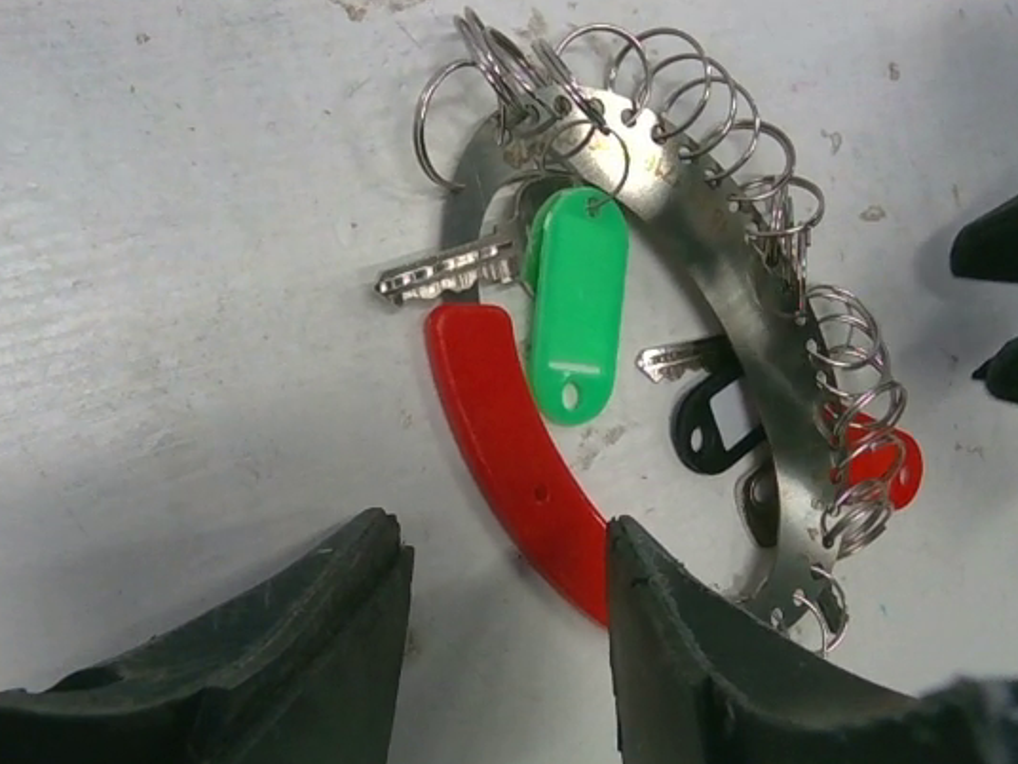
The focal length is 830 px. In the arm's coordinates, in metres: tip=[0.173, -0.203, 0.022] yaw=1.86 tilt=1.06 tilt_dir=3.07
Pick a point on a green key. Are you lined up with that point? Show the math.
Green key: pixel (576, 263)
Going straight down, the gripper lands at: (464, 524)
Gap right in the image ≈ 0.020 m
Gap up in the image ≈ 0.053 m
Image right, in the arm's axes = (cos(yaw), sin(yaw)) = (cos(1.86), sin(1.86)) = (-0.285, 0.958)
Image up, in the arm's axes = (-sin(yaw), cos(yaw)) = (-0.958, -0.285)
Move = gap right × image right + gap up × image up = 0.020 × (-0.285, 0.958) + 0.053 × (-0.958, -0.285) = (-0.056, 0.004) m
New position = tip + move = (0.173, -0.203) + (-0.056, 0.004) = (0.117, -0.199) m
Length of the move = √((-0.056)² + 0.004²) = 0.056 m
Lined up (within 0.02 m)? 0.056 ≥ 0.02, so no
